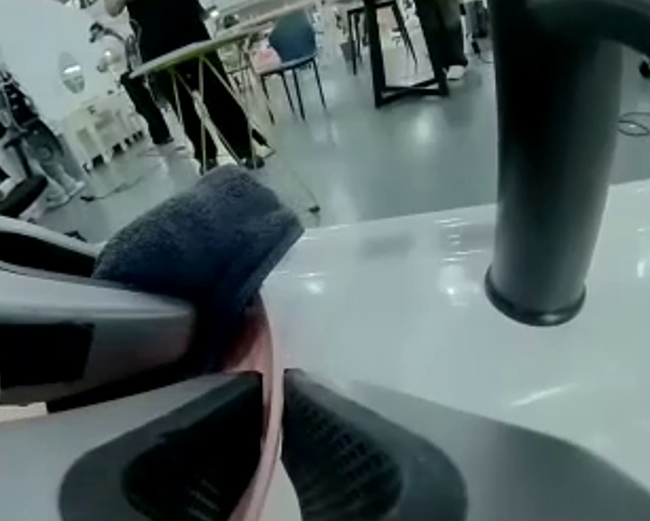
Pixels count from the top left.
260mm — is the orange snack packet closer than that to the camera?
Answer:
I can't answer that: there isn't an orange snack packet in the photo.
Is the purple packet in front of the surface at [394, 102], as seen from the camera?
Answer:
There isn't a purple packet in this view.
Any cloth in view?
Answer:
yes
